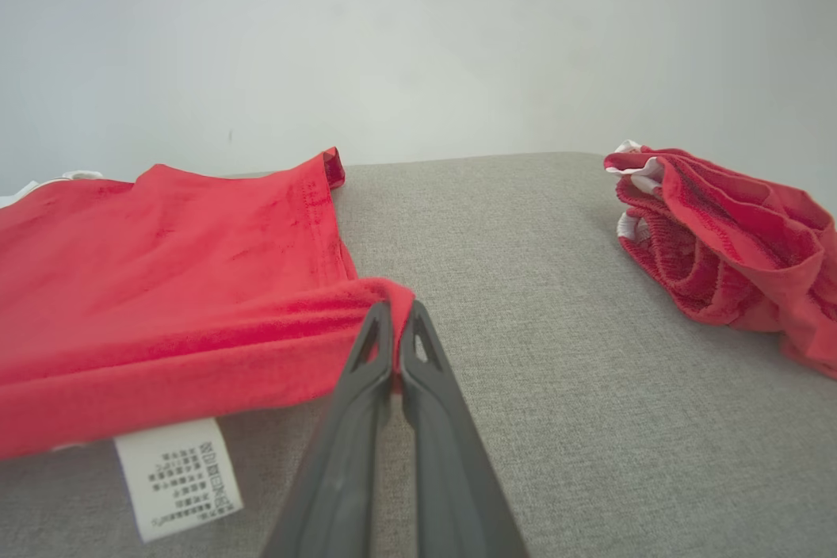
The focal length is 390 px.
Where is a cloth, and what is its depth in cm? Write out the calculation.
Position in the image: (729, 234)
Edge pixels: (740, 328), (798, 189)
Apparent size = sqrt((798 - 740)^2 + (328 - 189)^2) = 151 px
Actual size ≈ 7.0 cm
Depth = focal length * actual size / apparent size = 390 * 7.0 / 151 = 18.1 cm
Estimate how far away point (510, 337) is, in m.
0.196
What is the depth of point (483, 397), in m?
0.169
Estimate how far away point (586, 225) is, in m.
0.288
